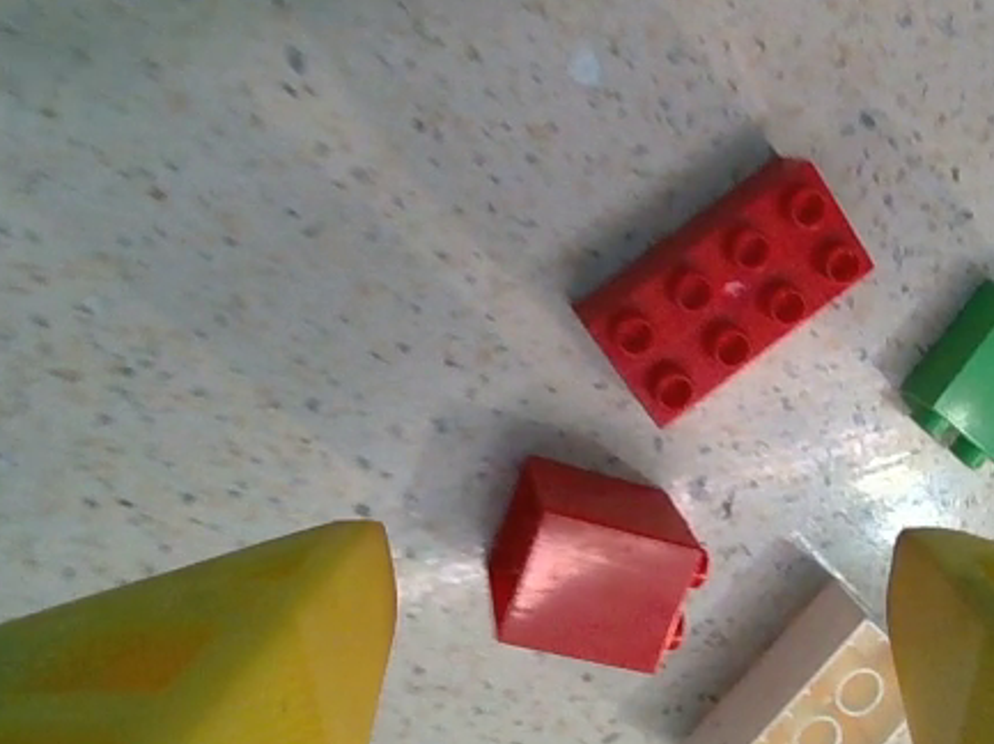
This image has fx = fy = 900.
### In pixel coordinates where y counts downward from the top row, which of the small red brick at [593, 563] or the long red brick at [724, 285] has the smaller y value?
the long red brick

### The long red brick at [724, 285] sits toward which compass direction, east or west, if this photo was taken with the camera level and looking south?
west

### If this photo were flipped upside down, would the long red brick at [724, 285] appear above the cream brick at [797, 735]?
no

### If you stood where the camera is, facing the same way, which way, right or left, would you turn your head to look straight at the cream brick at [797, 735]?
right

